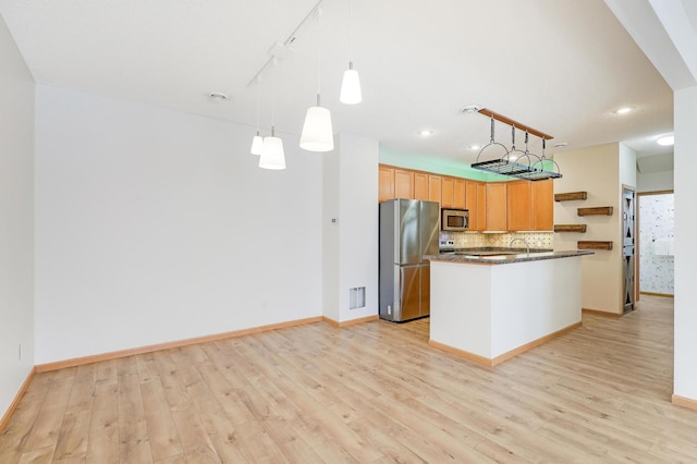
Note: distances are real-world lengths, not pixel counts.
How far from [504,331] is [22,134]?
4.66 m

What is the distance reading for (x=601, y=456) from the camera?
6.26ft

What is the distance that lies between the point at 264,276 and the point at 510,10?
3708mm

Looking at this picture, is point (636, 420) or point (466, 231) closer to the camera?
point (636, 420)

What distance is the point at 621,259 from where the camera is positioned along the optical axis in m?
5.11

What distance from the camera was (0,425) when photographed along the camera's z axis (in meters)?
2.18

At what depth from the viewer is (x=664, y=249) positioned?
21.8 ft

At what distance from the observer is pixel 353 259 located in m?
4.79

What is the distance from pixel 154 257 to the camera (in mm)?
3664

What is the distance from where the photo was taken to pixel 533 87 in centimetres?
315

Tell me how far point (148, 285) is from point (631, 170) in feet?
23.7

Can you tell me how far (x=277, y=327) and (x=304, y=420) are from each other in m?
2.28

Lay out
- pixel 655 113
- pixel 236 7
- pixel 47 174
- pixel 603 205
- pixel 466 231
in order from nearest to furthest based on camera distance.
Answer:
pixel 236 7
pixel 47 174
pixel 655 113
pixel 603 205
pixel 466 231

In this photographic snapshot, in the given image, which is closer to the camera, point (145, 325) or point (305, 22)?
point (305, 22)

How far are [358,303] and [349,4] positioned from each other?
3718mm

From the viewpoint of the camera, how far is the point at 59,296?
316cm

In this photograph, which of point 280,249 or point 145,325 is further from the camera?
point 280,249

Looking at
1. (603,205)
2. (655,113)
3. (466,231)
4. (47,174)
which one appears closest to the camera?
(47,174)

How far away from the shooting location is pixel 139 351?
355cm

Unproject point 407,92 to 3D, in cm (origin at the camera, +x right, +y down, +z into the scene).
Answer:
(58, -138, 329)

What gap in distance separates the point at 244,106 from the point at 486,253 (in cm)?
541

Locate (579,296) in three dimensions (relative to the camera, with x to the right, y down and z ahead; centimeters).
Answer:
(322, 90, 465)

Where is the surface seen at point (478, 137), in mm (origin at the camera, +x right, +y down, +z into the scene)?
(1874, -1356, 4812)
